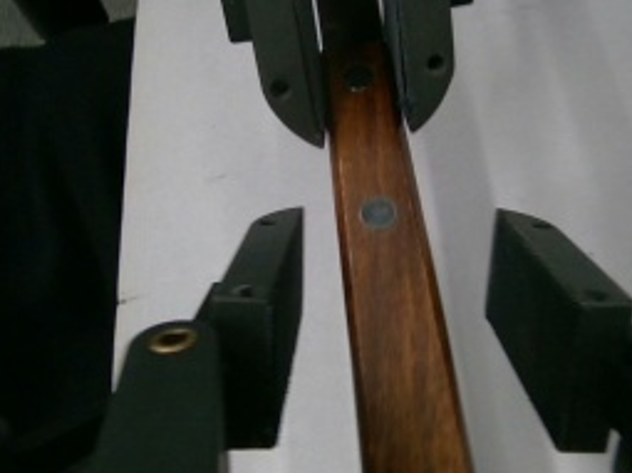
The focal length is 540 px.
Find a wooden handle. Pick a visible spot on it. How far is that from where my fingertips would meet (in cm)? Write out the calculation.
Where the fingertips would meet: at (386, 242), depth: about 11.2 cm
Wooden handle: at (412, 427), depth: about 7.5 cm
Forward = object depth - fingertip depth = 7.5 - 11.2 = -3.7 cm
Right of the fingertips: about 0.1 cm
Down from the fingertips: about 2.4 cm
Straight-line distance = sqrt(forward^2 + right^2 + down^2) = sqrt((-3.7)^2 + 0.1^2 + 2.4^2) = 4.4 cm
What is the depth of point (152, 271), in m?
0.155
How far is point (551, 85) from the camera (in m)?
0.157
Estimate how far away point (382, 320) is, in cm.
8.2
